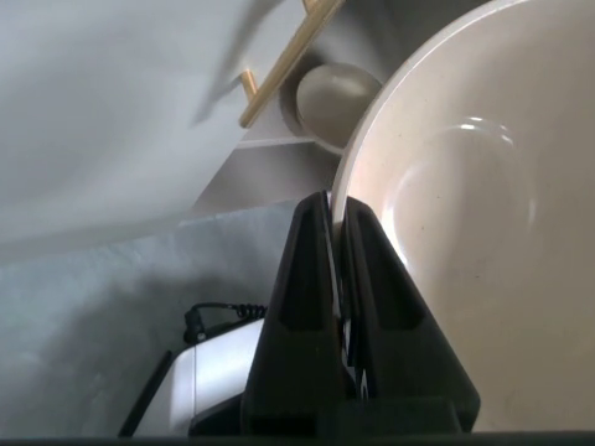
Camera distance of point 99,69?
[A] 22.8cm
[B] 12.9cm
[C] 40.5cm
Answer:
A
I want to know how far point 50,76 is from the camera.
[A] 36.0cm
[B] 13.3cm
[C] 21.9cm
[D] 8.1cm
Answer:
C
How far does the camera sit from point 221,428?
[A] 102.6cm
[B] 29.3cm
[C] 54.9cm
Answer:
C
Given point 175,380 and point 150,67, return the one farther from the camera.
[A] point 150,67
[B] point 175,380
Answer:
B
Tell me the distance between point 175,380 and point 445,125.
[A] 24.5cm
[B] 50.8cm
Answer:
B
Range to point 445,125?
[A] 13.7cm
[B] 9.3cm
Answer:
A
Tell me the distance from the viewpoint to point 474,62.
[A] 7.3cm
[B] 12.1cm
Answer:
B
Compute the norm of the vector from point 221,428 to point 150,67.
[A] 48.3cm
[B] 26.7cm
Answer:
A
